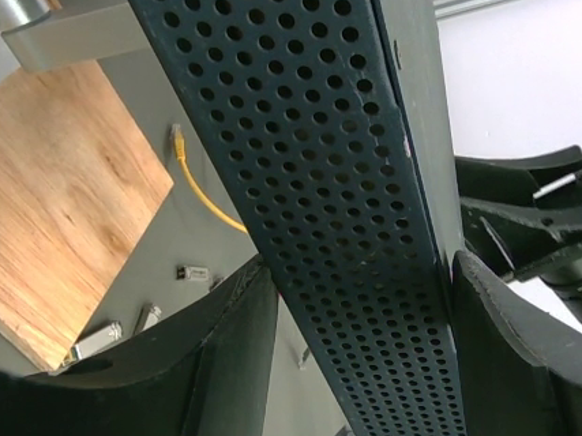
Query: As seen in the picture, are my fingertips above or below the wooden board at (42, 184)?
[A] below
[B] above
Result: A
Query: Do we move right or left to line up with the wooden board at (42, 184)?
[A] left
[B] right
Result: A
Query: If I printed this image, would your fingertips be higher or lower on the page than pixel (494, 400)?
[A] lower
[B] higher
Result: B
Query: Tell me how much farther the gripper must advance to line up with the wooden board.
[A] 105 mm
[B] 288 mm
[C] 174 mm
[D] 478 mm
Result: C
